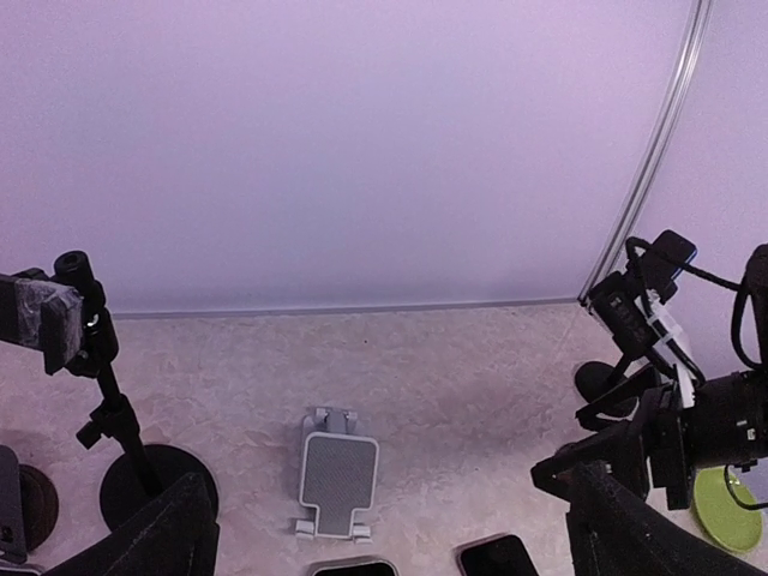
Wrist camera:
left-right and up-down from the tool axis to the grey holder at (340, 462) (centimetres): left by 3.9 and down by 19.9
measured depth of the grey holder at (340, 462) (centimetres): 34.5
